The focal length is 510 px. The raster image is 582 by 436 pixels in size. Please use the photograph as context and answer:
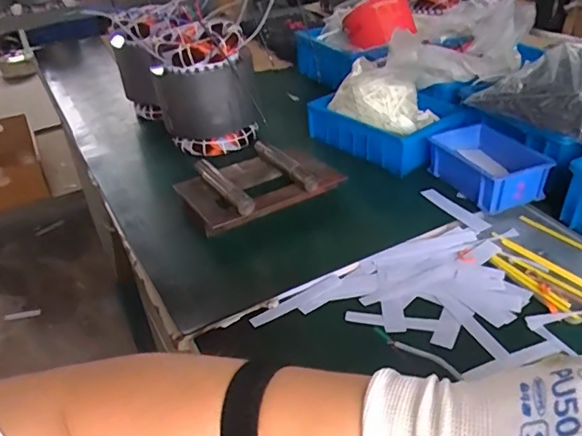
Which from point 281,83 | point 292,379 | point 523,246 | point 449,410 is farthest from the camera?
point 281,83

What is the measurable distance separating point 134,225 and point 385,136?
0.375m

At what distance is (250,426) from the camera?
262 millimetres

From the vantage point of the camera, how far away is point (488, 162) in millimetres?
749

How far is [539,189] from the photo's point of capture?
652mm

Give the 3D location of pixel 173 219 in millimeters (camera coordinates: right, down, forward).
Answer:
(-155, 2, 677)

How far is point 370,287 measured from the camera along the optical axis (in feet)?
1.838

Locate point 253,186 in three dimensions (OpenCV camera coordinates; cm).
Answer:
(-5.4, -4.6, 74.4)

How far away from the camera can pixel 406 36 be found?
2.604 ft

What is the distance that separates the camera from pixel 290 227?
646 millimetres

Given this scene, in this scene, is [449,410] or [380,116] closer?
[449,410]

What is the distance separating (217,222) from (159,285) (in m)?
0.104

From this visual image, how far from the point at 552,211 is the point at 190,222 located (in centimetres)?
46.7

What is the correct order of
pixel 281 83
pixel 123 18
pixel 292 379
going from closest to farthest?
pixel 292 379 → pixel 123 18 → pixel 281 83

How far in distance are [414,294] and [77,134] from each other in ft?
2.411

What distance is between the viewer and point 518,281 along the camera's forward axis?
21.76 inches

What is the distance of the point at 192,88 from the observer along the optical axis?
0.797 m

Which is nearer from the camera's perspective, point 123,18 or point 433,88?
point 433,88

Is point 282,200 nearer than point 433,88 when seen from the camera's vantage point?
Yes

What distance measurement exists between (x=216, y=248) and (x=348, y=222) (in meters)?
0.174

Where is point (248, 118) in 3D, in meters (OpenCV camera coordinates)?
(-0.070, -0.163, 0.846)

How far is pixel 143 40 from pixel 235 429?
796 millimetres

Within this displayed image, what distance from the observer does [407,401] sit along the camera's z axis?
0.773 ft
